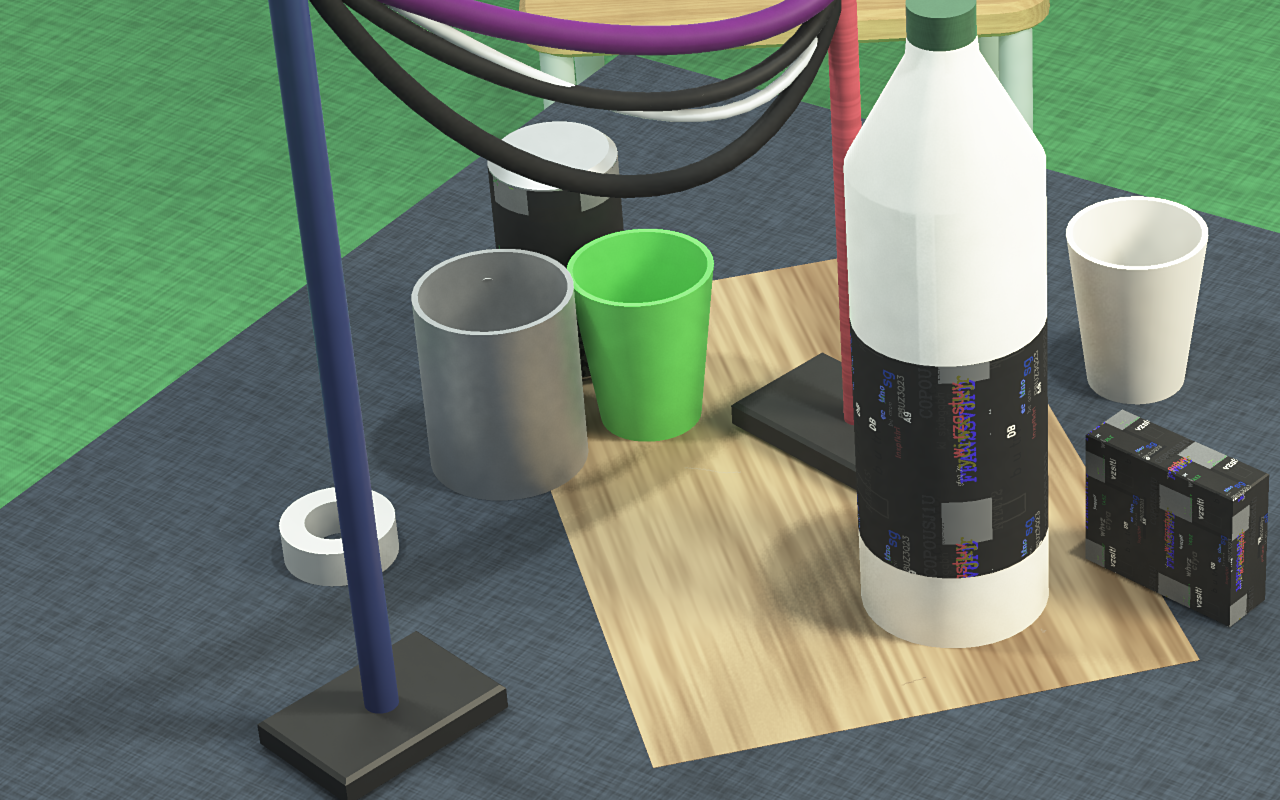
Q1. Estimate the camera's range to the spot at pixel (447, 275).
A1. about 183 cm

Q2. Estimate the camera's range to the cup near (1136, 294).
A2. about 181 cm

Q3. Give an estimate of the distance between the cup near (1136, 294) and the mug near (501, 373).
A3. about 31 cm

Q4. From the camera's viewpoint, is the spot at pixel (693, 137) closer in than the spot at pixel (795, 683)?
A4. no

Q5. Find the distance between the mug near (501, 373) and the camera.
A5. about 178 cm

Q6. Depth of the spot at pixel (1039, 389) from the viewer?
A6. about 165 cm

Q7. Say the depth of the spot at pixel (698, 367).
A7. about 184 cm

